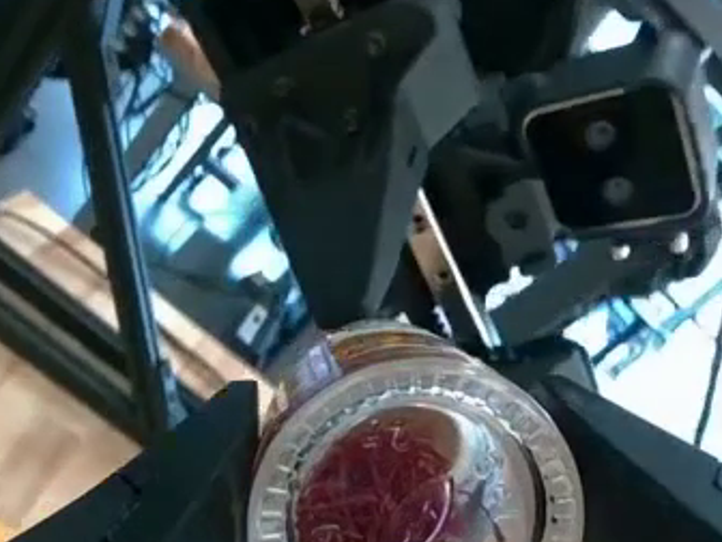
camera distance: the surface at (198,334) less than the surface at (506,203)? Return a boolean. false
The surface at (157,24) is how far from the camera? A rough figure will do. 1505mm
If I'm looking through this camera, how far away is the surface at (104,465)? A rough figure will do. 489mm
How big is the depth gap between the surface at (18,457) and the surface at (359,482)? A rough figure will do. 357mm
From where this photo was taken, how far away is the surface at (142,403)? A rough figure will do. 518mm
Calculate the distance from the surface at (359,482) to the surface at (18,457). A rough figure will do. 431mm
